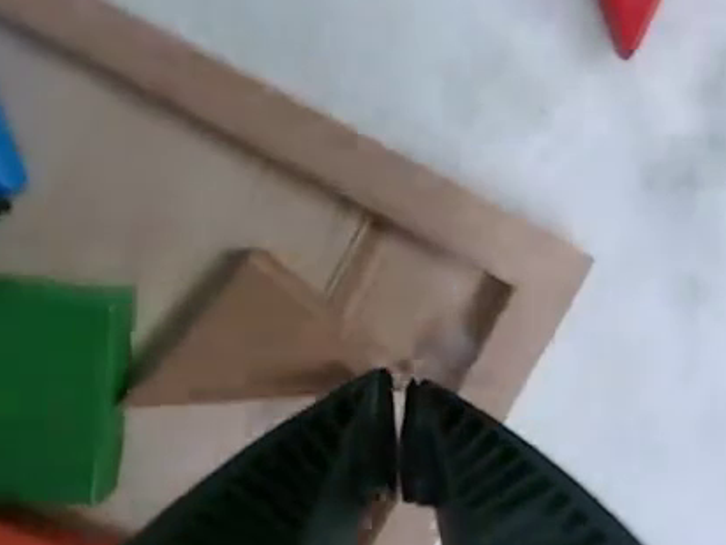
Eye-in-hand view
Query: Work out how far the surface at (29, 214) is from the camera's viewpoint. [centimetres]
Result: 13.6
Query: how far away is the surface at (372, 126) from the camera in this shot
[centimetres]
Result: 13.1
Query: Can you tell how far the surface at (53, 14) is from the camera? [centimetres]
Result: 12.8
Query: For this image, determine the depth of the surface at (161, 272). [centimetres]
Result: 13.6
